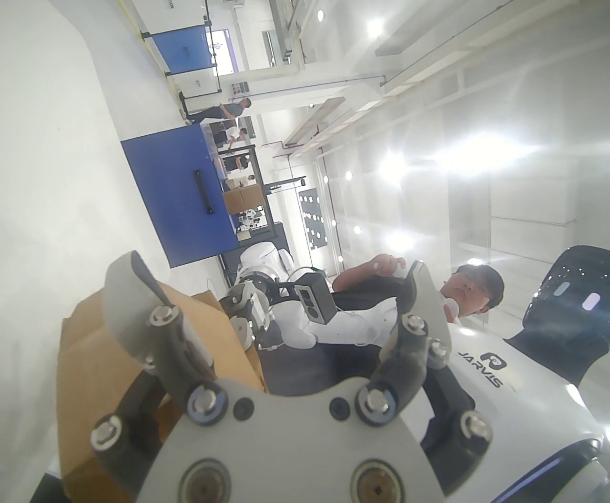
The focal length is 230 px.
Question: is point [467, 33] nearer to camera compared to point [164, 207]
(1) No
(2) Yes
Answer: (1) No

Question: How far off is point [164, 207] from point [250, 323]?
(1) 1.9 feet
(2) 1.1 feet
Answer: (1) 1.9 feet

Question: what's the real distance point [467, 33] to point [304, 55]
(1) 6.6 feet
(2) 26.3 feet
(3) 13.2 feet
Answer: (3) 13.2 feet

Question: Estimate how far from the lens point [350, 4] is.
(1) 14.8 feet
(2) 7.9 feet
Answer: (1) 14.8 feet

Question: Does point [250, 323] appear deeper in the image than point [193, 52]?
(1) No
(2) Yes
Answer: (1) No

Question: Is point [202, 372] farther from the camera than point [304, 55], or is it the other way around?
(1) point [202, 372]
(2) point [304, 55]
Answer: (2) point [304, 55]

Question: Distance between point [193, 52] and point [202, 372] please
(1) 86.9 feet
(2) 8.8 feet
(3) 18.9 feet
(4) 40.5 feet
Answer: (3) 18.9 feet

